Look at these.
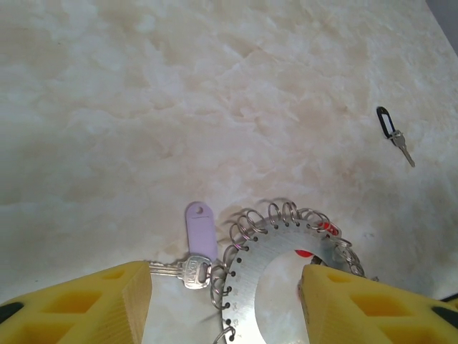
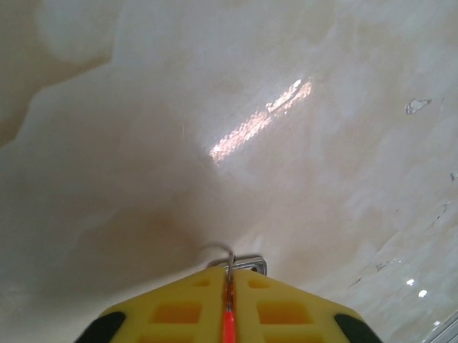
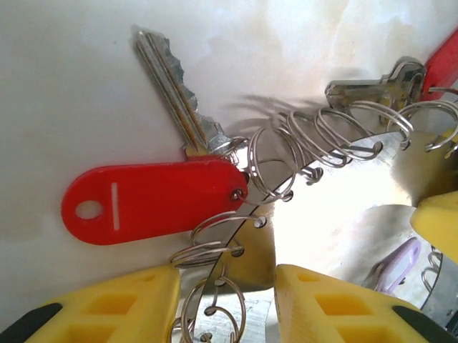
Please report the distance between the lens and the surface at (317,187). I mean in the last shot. 0.111 m
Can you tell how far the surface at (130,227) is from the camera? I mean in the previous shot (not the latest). 0.084 m
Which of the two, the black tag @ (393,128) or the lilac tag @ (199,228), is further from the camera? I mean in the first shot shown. the black tag
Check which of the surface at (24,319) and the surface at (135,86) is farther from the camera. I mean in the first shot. the surface at (135,86)
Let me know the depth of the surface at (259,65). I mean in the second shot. 0.079 m
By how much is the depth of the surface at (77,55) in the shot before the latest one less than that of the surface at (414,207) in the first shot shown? 0.278 m
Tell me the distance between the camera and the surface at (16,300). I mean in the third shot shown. 0.070 m
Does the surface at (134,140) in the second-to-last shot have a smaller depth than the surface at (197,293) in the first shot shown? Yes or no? yes
